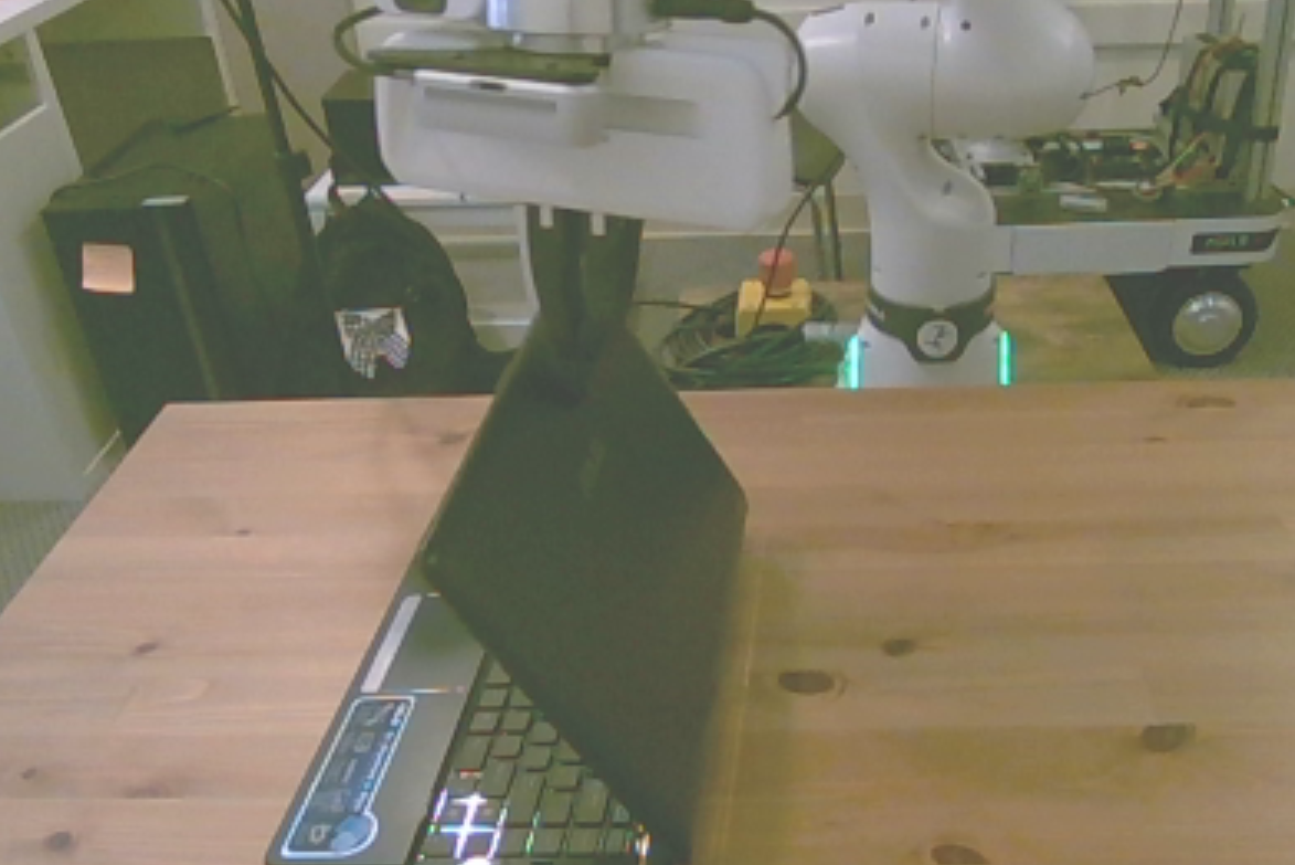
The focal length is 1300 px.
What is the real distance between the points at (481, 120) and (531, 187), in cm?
3.6
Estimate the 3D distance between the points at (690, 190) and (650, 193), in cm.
2.0
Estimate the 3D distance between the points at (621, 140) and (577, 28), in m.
0.053
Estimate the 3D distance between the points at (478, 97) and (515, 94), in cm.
2.0
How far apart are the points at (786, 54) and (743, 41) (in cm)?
1.9
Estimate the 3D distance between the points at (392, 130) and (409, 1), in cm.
6.6
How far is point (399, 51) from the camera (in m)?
0.581
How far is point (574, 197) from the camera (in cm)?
58.5
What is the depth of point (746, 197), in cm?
55.1
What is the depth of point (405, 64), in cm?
58.7
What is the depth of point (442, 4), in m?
0.552
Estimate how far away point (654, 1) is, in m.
0.540
